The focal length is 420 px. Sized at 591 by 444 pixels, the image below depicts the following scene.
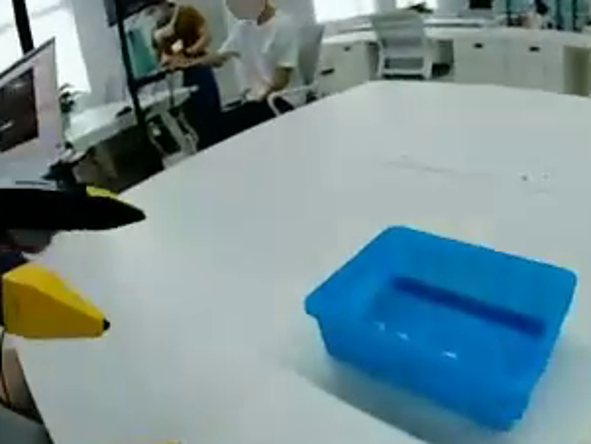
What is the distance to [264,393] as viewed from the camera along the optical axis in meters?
0.295

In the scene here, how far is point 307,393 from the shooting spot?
287mm

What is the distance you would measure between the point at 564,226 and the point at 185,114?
93.41 inches

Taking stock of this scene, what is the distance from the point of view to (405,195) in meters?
0.525

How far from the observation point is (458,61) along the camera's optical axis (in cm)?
256.8

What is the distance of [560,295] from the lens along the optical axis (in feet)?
0.828

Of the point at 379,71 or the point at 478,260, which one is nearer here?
the point at 478,260

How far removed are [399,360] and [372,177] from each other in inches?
14.76

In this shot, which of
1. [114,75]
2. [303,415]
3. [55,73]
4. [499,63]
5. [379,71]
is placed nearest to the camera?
[303,415]

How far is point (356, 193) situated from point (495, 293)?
0.285m

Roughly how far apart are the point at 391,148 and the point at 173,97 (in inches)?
73.71

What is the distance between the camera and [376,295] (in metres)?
0.353

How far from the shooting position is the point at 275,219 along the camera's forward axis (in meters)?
0.543

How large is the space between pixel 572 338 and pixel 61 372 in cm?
48.1

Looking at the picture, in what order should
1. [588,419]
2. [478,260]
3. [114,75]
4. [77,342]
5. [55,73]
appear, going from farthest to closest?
[114,75] → [55,73] → [77,342] → [478,260] → [588,419]

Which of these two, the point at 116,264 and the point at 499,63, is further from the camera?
the point at 499,63

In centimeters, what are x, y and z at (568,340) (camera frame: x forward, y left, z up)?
(25.8, -20.6, -9.1)

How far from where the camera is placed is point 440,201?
48.8cm

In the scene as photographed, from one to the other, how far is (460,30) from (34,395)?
311.6cm

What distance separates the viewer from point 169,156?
7.404 ft

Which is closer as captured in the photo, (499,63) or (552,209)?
(552,209)

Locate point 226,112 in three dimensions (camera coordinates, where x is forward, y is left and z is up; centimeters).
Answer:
(232.1, 41.0, 62.3)

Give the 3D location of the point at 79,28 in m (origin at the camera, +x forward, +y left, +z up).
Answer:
(3.361, 2.199, 1.874)
